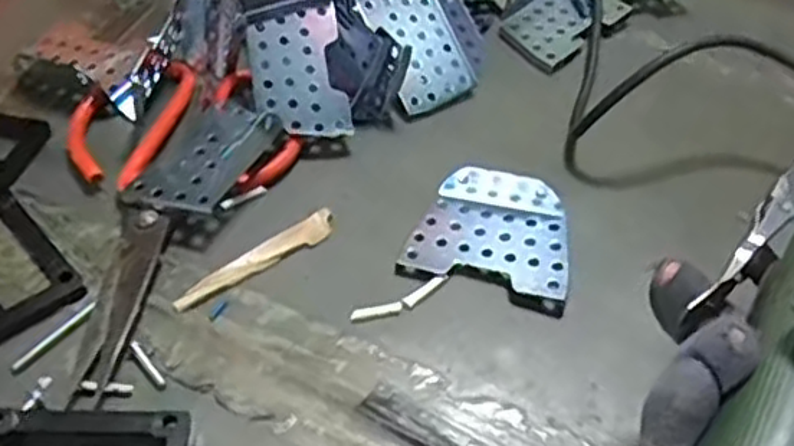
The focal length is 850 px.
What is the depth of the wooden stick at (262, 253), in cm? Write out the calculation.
Endpoints: (174, 310), (332, 216)
Physical size ≈ 7.9 cm
Apparent size = sqrt((332 - 174)^2 + (310 - 216)^2) = 184 px
Depth = focal length * physical size / apparent size = 850 * 7.9 / 184 = 36.5 cm
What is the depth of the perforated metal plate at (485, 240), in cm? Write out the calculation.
Endpoints: (404, 243), (568, 291)
Physical size ≈ 7.4 cm
Apparent size = sqrt((568 - 404)^2 + (291 - 243)^2) = 171 px
Depth = focal length * physical size / apparent size = 850 * 7.4 / 171 = 36.8 cm
